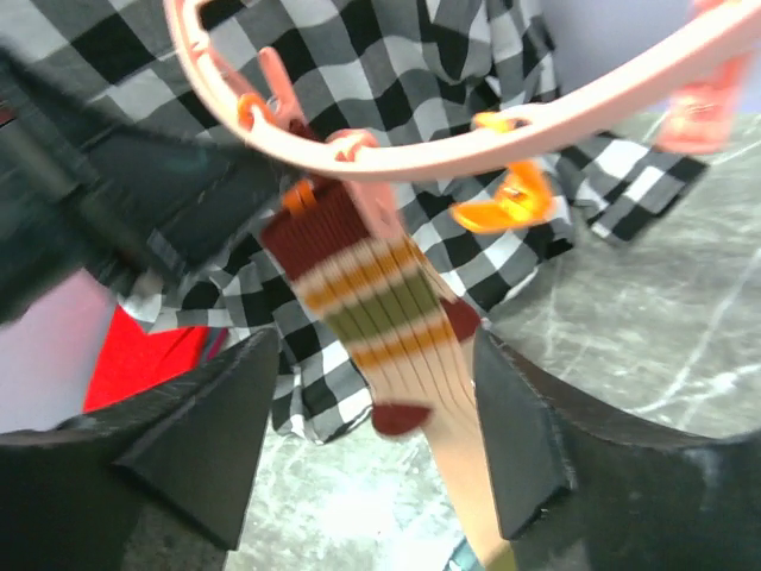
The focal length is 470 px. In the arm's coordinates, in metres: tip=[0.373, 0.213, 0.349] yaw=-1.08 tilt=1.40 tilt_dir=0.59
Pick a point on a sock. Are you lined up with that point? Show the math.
Sock: at (369, 297)
Going straight down, the gripper lands at: (566, 467)
Error right in the image ≈ -0.019 m
Error up in the image ≈ 0.032 m
Image right, in the arm's axes = (cos(yaw), sin(yaw)) = (cos(-1.08), sin(-1.08)) = (0.471, -0.882)
Image up, in the arm's axes = (-sin(yaw), cos(yaw)) = (0.882, 0.471)
Move = error right * image right + error up * image up = -0.019 * (0.471, -0.882) + 0.032 * (0.882, 0.471) = (0.019, 0.032) m
Goal = tip + move = (0.373, 0.213) + (0.019, 0.032) = (0.392, 0.245) m
Length of the move = sqrt(0.019^2 + 0.032^2) = 0.037 m
Lined up (within 0.02 m)? 0.037 >= 0.02, so no
